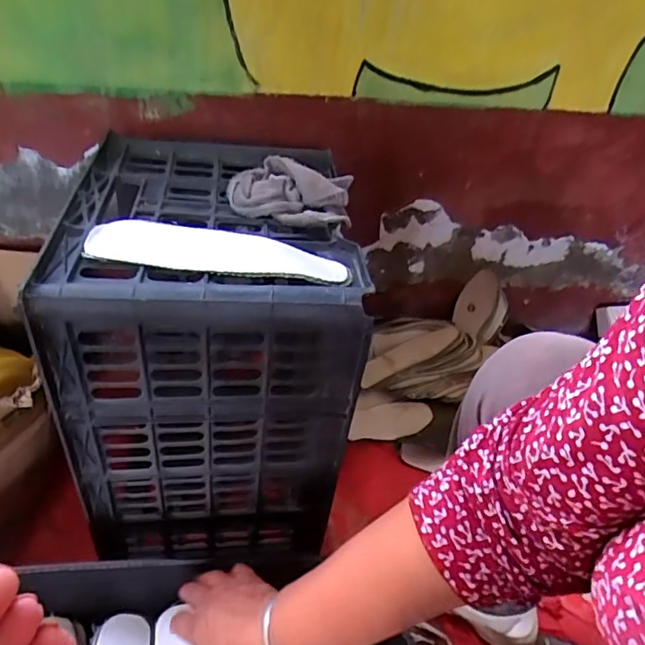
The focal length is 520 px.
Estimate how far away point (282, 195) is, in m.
0.514
